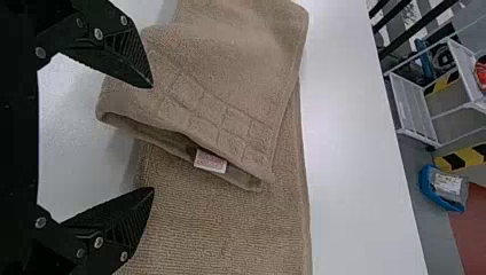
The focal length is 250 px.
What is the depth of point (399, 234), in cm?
29.9
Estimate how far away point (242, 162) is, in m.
0.232
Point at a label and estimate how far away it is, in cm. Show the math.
Position in the image: (210, 160)
Edges: (195, 157), (226, 167)
Apparent size = sqrt((226 - 195)^2 + (167 - 157)^2) = 33 px
Actual size: about 2.8 cm
Distance = focal length * actual size / apparent size = 250 * 2.8 / 33 = 21.2 cm
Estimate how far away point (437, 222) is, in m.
1.577
